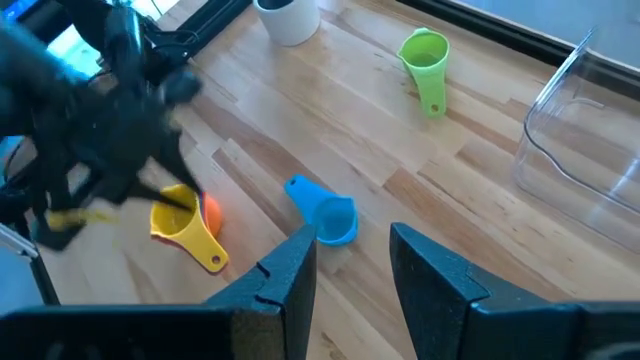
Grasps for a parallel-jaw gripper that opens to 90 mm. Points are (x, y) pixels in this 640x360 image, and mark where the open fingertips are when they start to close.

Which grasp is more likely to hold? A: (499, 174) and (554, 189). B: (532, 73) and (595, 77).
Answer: B

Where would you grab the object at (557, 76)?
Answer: [[520, 105], [556, 111]]

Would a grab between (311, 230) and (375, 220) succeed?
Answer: Yes

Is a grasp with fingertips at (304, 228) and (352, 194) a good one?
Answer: Yes

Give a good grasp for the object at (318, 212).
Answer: [[295, 215], [362, 208]]

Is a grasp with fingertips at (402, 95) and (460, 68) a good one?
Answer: Yes

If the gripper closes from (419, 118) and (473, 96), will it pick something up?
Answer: No

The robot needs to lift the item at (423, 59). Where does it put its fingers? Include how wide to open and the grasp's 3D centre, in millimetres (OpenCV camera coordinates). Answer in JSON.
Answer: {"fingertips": [[404, 87], [457, 66]], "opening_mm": 79, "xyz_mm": [150, -150, 464]}

